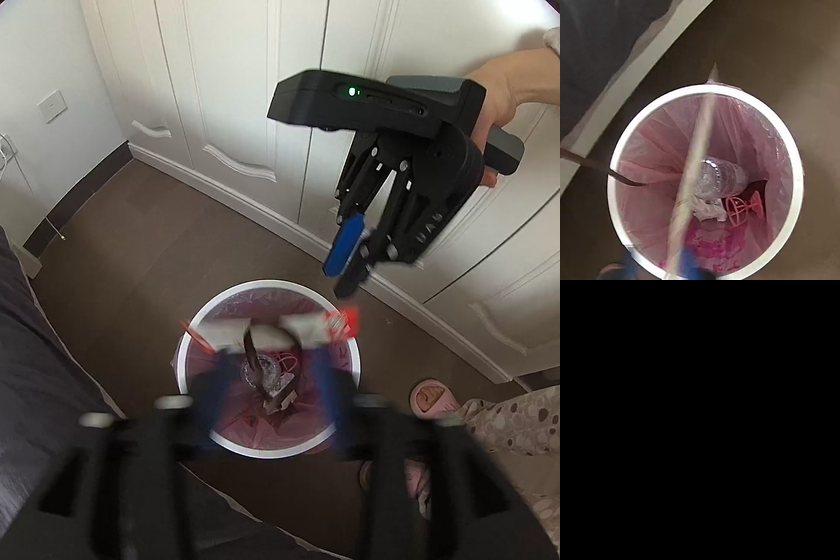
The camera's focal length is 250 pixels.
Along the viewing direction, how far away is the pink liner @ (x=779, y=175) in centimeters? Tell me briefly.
The pink liner @ (x=779, y=175) sits 34.6 centimeters from the camera.
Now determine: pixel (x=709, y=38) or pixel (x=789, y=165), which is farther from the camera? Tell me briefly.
Of pixel (x=709, y=38) and pixel (x=789, y=165), the one sitting further away is pixel (x=709, y=38).
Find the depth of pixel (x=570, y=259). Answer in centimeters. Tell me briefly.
Along the camera's viewing axis, pixel (x=570, y=259) is 63.9 centimeters out.
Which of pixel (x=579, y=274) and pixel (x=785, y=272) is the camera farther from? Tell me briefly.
Looking at pixel (x=579, y=274) and pixel (x=785, y=272), the one further back is pixel (x=579, y=274).
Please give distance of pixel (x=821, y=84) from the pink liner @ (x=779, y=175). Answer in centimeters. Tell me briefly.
distance from pixel (x=821, y=84) to the pink liner @ (x=779, y=175) is roughly 34.7 centimeters
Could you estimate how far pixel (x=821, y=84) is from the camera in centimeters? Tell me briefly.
The estimated depth of pixel (x=821, y=84) from the camera is 56.1 centimeters.
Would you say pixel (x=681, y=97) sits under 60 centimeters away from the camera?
yes
